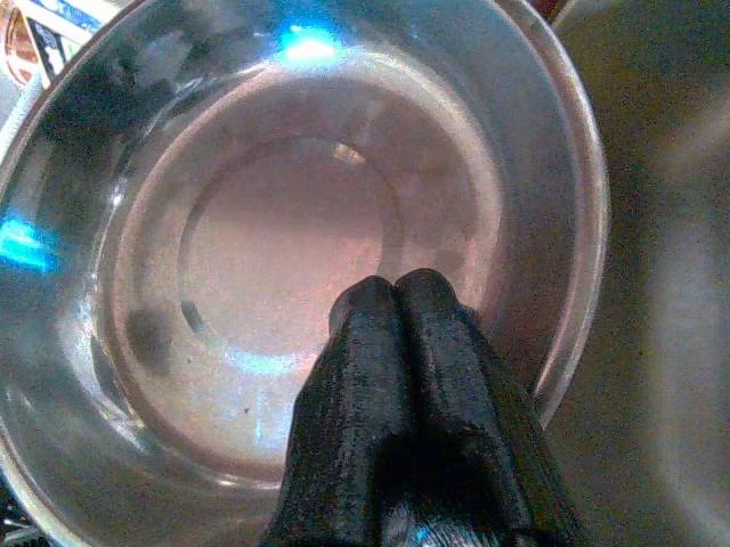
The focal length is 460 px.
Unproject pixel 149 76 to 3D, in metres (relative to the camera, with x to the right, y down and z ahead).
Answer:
(-0.076, -0.068, 0.160)

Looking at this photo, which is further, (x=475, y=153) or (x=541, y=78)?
(x=475, y=153)

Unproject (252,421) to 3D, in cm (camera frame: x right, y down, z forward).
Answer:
(-3.2, 4.3, 13.0)

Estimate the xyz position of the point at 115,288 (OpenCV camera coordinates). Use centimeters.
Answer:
(-8.8, 0.7, 16.1)

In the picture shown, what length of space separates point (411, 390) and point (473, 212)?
0.073 meters

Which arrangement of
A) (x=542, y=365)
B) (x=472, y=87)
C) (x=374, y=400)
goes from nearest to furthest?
(x=374, y=400) < (x=542, y=365) < (x=472, y=87)

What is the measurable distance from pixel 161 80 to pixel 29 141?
0.157ft

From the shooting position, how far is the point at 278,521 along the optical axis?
0.053m

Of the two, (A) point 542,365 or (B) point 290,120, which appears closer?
(A) point 542,365

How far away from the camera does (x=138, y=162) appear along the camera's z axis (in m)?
0.168

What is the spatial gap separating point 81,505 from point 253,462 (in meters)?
0.044

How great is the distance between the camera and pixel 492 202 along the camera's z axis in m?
0.123

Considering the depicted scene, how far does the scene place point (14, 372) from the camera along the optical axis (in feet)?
0.457

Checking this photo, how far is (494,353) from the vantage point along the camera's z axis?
69 mm

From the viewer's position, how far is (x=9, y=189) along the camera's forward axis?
0.496 ft

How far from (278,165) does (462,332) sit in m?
0.105

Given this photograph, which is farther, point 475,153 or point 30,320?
point 30,320

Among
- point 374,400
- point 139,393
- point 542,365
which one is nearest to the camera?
point 374,400

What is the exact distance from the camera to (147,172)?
0.551 ft

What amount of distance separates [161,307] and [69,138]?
67 mm

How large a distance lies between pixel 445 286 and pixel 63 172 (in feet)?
0.483

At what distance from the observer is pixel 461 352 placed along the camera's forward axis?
2.63 inches

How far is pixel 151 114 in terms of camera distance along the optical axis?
16.5cm
